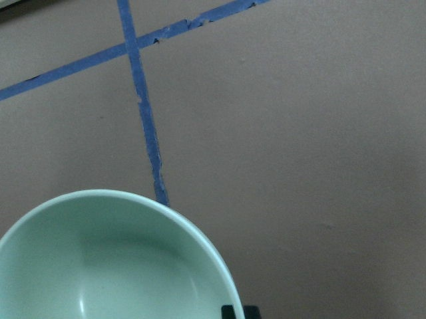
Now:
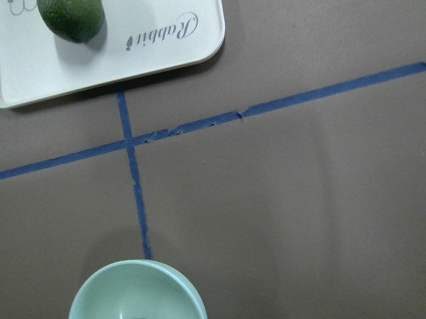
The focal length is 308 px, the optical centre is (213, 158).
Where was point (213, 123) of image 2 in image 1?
[253, 3]
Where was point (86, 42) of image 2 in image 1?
out of view
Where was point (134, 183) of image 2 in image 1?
[139, 100]
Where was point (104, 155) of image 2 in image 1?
[98, 66]
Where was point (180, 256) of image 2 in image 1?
[210, 200]
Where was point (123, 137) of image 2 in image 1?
[123, 40]
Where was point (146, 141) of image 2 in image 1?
[157, 41]
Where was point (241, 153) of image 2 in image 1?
[298, 39]
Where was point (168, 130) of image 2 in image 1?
[188, 21]
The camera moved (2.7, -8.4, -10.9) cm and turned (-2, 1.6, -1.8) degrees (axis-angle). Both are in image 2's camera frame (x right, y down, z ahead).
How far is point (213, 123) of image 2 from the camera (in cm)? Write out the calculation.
Same point in image 1: (253, 3)
Lens distortion: small
Corrected for the turn = (253, 3) rotated by (2, -1.6, 1.8) degrees = (250, -9)
Parallax in y = -9 - 123 = -132 px
Pixels from centre = -9 - 158 = -167 px
Depth = (focal length * move down - pixels from centre * move ahead) / parallax = (308 * (-8.4) - (-167) * (-10.9)) / (-132) = (-2587.2 - 1820.3) / (-132) = -4407.5 / (-132) = 33.4 cm
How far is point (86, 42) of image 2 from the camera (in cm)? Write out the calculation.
Same point in image 1: out of view, so can't triangulate
Depth ≈ 36.7 cm
